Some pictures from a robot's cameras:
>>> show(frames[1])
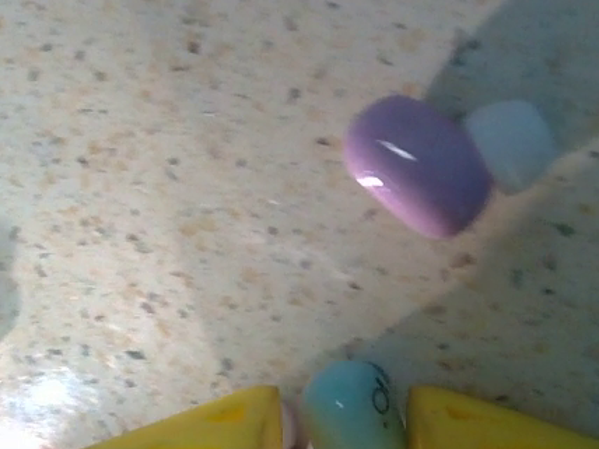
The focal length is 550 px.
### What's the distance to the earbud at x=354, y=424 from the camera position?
8.9 centimeters

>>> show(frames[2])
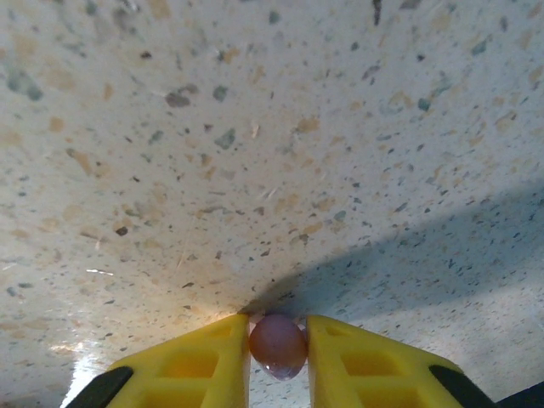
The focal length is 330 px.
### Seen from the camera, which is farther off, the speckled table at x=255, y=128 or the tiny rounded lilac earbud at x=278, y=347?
the tiny rounded lilac earbud

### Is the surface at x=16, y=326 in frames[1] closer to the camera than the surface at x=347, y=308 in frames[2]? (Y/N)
N

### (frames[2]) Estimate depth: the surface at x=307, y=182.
6.4 centimeters

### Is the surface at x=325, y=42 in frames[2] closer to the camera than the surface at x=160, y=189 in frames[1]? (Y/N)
Y

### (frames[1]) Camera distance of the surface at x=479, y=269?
8.1 centimeters

